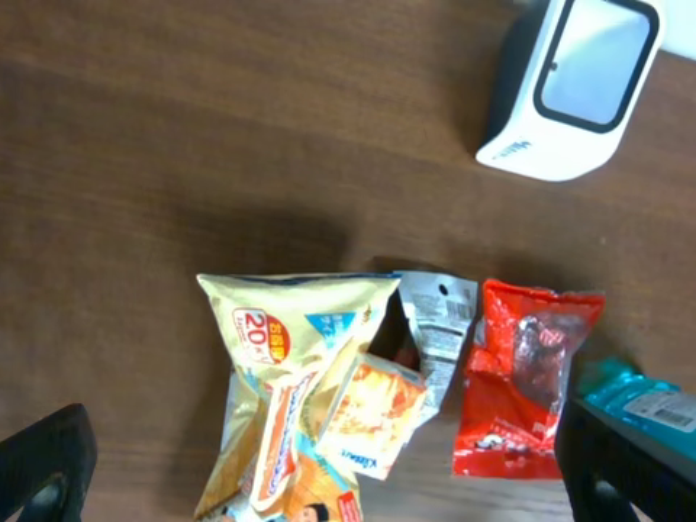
> Say whether the point at <100, 184> sits closer to the lens than the yellow bag near <284, 392> does.
no
> Can you tell how far the point at <593, 382> is from the camera in centimetres? A rough figure will do.
about 42 cm
> Quick one: depth of the point at <506, 466> in centimetres? A rough figure will do.
about 35 cm
